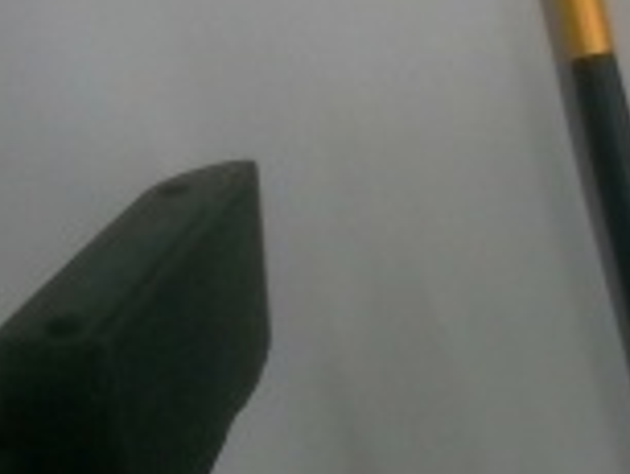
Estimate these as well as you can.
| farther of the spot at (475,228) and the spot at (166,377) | the spot at (475,228) |
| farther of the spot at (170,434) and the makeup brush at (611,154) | the makeup brush at (611,154) |
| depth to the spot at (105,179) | 132 millimetres |
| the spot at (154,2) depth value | 134 millimetres |
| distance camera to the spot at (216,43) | 134 millimetres |
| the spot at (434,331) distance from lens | 136 millimetres |
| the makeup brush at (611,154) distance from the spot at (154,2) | 72 millimetres |
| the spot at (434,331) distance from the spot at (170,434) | 66 millimetres |
